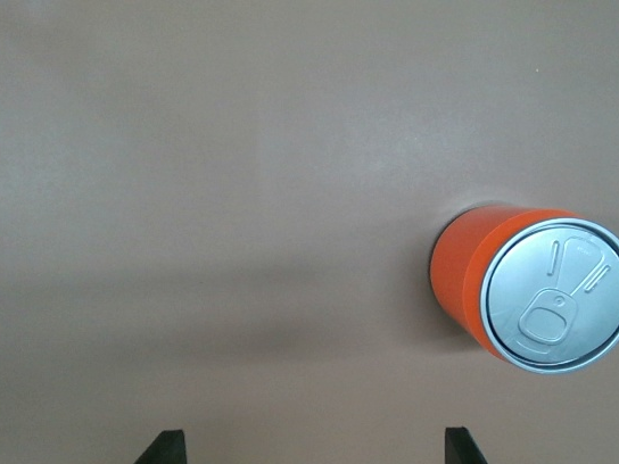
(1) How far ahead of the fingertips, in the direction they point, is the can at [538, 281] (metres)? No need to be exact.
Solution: 0.29 m.
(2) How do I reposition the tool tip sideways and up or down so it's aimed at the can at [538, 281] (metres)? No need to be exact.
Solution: Right 0.21 m / up 0.02 m.
